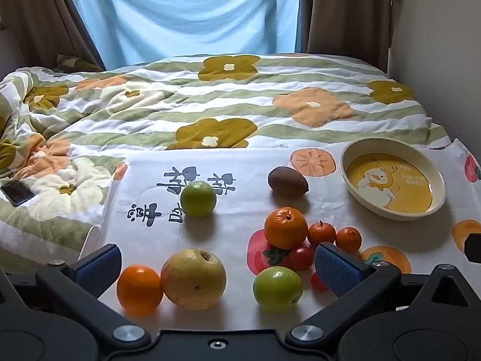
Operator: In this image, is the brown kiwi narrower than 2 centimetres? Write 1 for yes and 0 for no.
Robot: 0
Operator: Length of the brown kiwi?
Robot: Approximately 6.6 centimetres.
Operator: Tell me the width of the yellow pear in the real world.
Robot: Approximately 7.0 centimetres.
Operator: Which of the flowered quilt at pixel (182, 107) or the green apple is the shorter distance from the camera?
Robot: The green apple.
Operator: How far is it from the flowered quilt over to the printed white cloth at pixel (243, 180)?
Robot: Approximately 67.7 centimetres.
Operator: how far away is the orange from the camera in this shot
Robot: Approximately 31.0 centimetres.
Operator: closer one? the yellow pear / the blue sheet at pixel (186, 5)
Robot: The yellow pear.
